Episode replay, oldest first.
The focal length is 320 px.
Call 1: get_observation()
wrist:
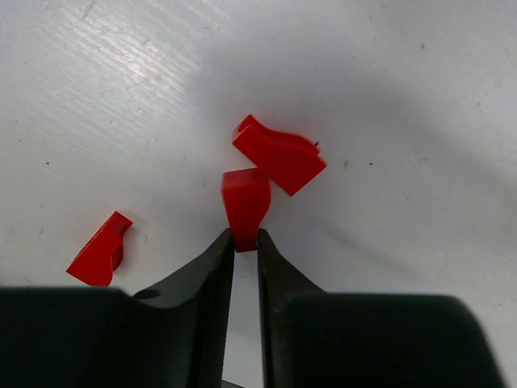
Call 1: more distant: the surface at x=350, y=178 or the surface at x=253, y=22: The surface at x=350, y=178.
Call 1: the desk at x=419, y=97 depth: 11.9 cm.
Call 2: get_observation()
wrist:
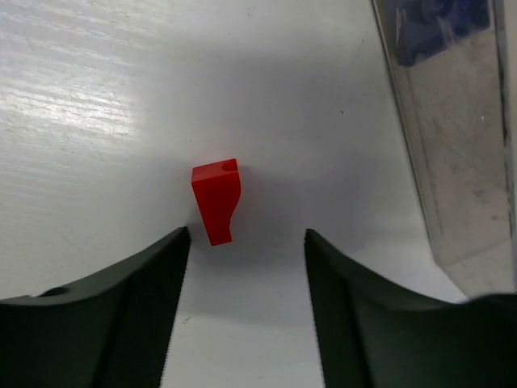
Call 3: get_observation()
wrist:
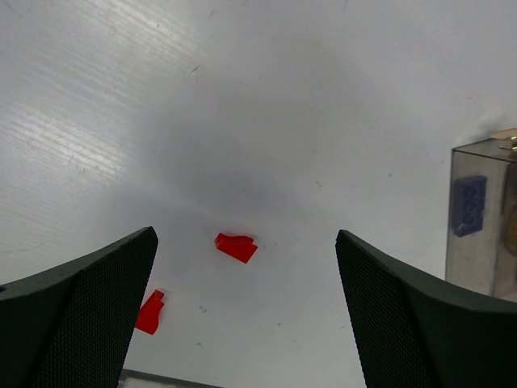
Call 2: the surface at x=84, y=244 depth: 14.3 cm.
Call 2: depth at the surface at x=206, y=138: 12.8 cm.
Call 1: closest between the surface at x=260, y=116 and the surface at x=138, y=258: The surface at x=260, y=116.
